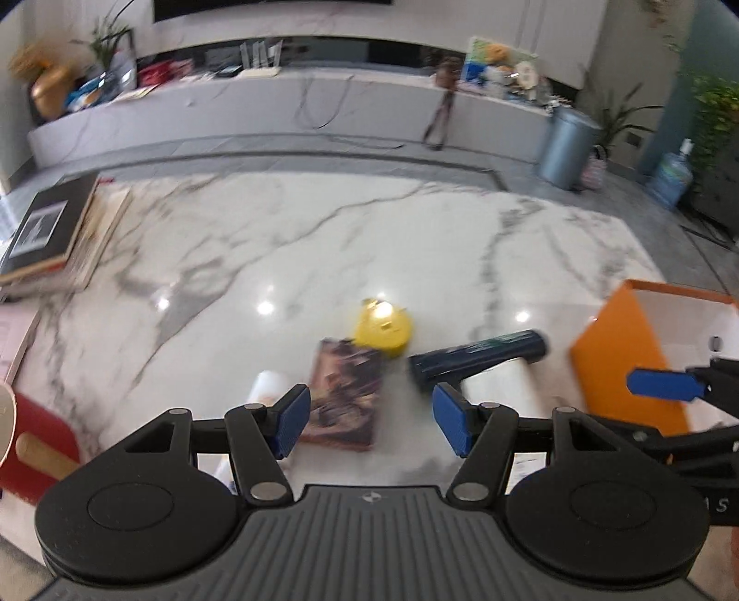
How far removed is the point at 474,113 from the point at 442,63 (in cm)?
29.3

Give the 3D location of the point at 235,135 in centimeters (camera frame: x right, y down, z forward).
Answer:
(-66.0, -84.0, 143.7)

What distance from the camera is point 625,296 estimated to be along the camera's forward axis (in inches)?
9.57

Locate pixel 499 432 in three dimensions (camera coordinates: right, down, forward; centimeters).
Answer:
(3.3, 3.2, 8.1)

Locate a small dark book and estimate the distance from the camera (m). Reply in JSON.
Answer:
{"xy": [347, 393], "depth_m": 0.255}

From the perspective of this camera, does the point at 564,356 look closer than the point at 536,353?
No

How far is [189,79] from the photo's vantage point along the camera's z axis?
1.273 meters

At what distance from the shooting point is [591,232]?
0.499 m

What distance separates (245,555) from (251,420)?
0.049m

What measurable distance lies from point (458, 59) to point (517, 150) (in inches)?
22.72

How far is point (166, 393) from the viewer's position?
0.843 feet

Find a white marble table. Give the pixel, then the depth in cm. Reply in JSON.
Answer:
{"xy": [287, 241], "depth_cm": 39.3}

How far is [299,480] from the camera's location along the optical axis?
0.754 feet

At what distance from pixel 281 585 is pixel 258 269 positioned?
350mm

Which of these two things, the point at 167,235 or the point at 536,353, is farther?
the point at 167,235

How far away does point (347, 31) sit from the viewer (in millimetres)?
1271

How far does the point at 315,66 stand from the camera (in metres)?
1.377

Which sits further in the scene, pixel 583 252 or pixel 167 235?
pixel 583 252

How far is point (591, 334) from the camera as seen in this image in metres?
0.288
